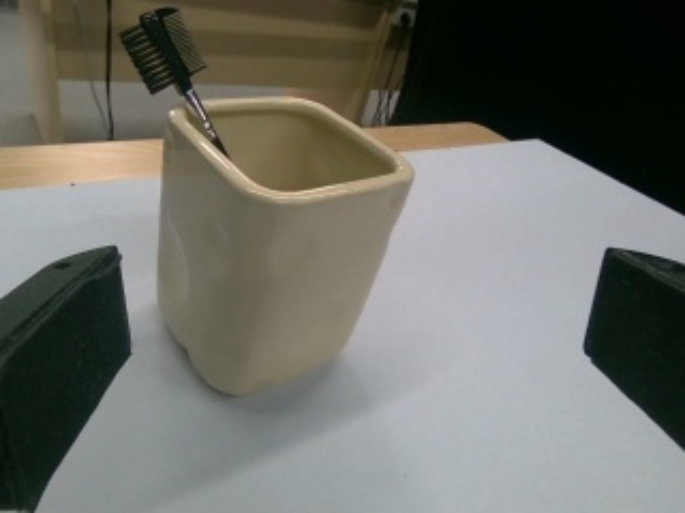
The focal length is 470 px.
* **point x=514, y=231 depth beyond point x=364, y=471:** 8.7 in
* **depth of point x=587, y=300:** 14.1 in
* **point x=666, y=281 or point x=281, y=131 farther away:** Point x=281, y=131
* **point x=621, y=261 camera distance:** 3.4 in
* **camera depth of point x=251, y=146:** 8.5 in
